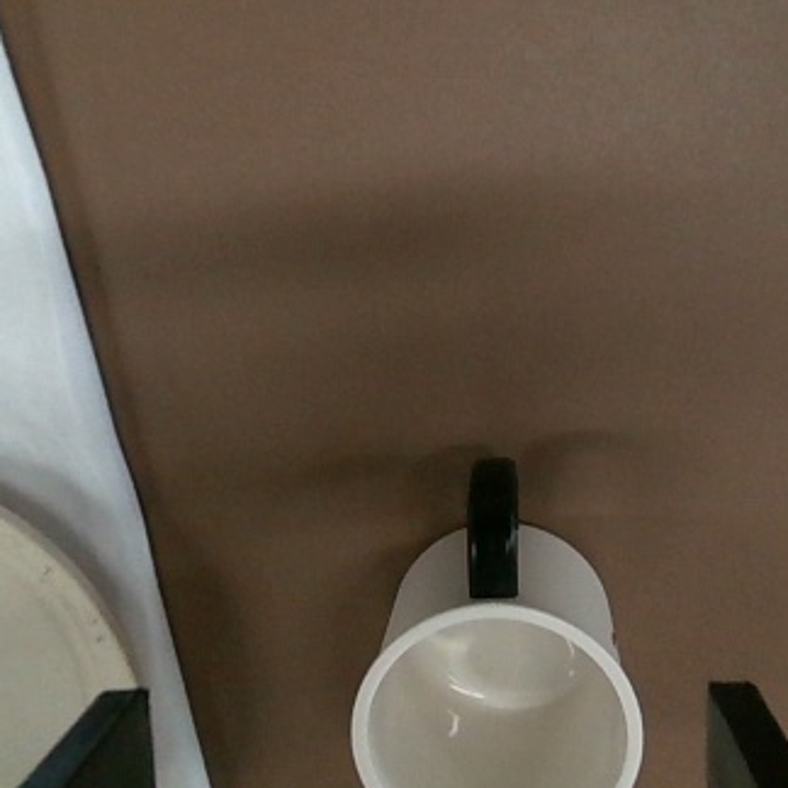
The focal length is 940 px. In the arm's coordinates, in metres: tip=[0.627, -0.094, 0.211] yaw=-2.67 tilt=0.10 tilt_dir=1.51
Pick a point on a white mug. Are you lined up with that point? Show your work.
White mug: at (494, 718)
Spot straight below the gripper: (485, 402)
Error right in the image: about 0.002 m
Error up in the image: about -0.135 m
Image right, in the arm's axes = (cos(yaw), sin(yaw)) = (cos(-2.67), sin(-2.67)) = (-0.891, -0.454)
Image up, in the arm's axes = (-sin(yaw), cos(yaw)) = (0.454, -0.891)
Move = error right * image right + error up * image up = 0.002 * (-0.891, -0.454) + (-0.135) * (0.454, -0.891) = (-0.063, 0.119) m
Target = tip + move = (0.627, -0.094) + (-0.063, 0.119) = (0.564, 0.025) m
Length of the move = sqrt((-0.063)^2 + 0.119^2) = 0.135 m
Lined up (within 0.02 m)? 0.135 >= 0.02, so no
